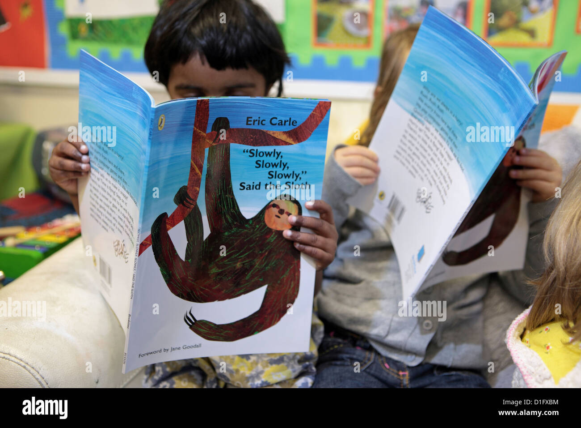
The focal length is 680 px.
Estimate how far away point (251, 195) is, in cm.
69.0
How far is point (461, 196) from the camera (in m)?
0.65
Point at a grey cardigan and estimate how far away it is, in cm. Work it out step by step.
Location: (380, 287)
Opposite edges: (334, 261), (502, 331)
Size in the image = sqrt((502 - 334)^2 + (331 - 261)^2) = 182 px
Real size: about 22.7 cm
Distance = focal length * real size / size in the image = 680 * 22.7 / 182 = 84.8 cm
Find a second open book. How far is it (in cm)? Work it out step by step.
Location: (454, 155)
Opposite edges: (438, 281), (470, 32)
Size in the image = sqrt((470 - 438)^2 + (281 - 32)^2) = 251 px
Real size: about 26.5 cm
Distance = focal length * real size / size in the image = 680 * 26.5 / 251 = 71.8 cm
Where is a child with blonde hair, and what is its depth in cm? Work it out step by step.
Location: (377, 272)
Opposite edges: (397, 386), (418, 28)
Size in the image = sqrt((418 - 397)^2 + (386 - 28)^2) = 359 px
Real size: about 44.5 cm
Distance = focal length * real size / size in the image = 680 * 44.5 / 359 = 84.3 cm
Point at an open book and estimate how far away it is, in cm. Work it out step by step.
Location: (199, 217)
Opposite edges: (92, 56), (240, 352)
Size in the image = sqrt((240 - 92)^2 + (352 - 56)^2) = 331 px
Real size: about 33.2 cm
Distance = focal length * real size / size in the image = 680 * 33.2 / 331 = 68.2 cm
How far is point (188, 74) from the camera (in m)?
0.81
